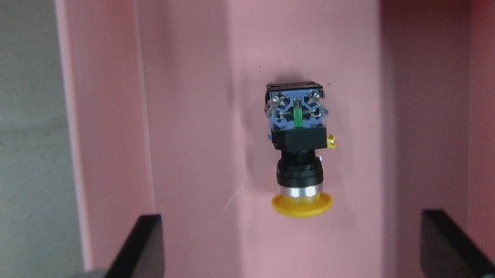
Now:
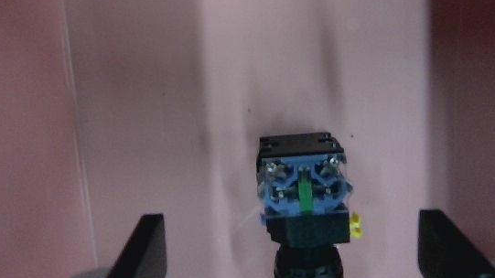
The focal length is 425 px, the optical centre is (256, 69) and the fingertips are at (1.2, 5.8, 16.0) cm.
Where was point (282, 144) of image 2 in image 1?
[282, 85]
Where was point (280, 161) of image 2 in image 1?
[281, 94]
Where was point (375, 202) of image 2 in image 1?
[345, 130]
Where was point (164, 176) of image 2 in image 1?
[200, 113]
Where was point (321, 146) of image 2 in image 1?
[308, 85]
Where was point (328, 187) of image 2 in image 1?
[313, 112]
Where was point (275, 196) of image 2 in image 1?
[278, 117]
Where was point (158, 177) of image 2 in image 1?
[197, 114]
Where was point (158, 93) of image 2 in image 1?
[198, 55]
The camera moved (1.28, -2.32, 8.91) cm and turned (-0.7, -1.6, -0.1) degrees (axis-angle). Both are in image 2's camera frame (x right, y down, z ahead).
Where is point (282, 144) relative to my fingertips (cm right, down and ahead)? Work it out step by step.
In image 1: (282, 85)
Lens distortion: small
Corrected for the turn = (282, 85) rotated by (0.7, 1.6, 0.1) degrees = (294, 80)
Parallax in y = 80 − 144 = -64 px
Pixels from centre = 80 − 69 = 11 px
Depth = (focal length × move down − pixels from centre × move ahead) / parallax = (425 × (-2.32) − 11 × 8.91) / (-64) = (-986 − 98.01) / (-64) = -1084.01 / (-64) = 16.9 cm
Right of the camera = (x − centre x) × depth / focal length = (282 − 256) × 16.9 / 425 = 1.0 cm
Down from the camera = (y − centre y) × depth / focal length = (144 − 69) × 16.9 / 425 = 3.0 cm
From the fingertips = (right, down, depth) − fingertips = (1.0, 3.0, 16.9) − (1.2, 5.8, 16.0) = (-0.2, -2.8, 0.9) cm
Would the fingertips close on that exact spot? no
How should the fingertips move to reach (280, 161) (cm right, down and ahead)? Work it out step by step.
In image 1: (281, 94)
Lens distortion: small
Corrected for the turn = (281, 94) rotated by (0.7, 1.6, 0.1) degrees = (293, 89)
Parallax in y = 89 − 161 = -72 px
Pixels from centre = 89 − 69 = 20 px
Depth = (focal length × move down − pixels from centre × move ahead) / parallax = (425 × (-2.32) − 20 × 8.91) / (-72) = (-986 − 178.2) / (-72) = -1164.2 / (-72) = 16.2 cm
Right of the camera = (x − centre x) × depth / focal length = (280 − 256) × 16.2 / 425 = 0.9 cm
Down from the camera = (y − centre y) × depth / focal length = (161 − 69) × 16.2 / 425 = 3.5 cm
From the fingertips = (right, down, depth) − fingertips = (0.9, 3.5, 16.2) − (1.2, 5.8, 16.0) = (-0.3, -2.3, 0.2) cm
Would the fingertips close on that exact spot? no
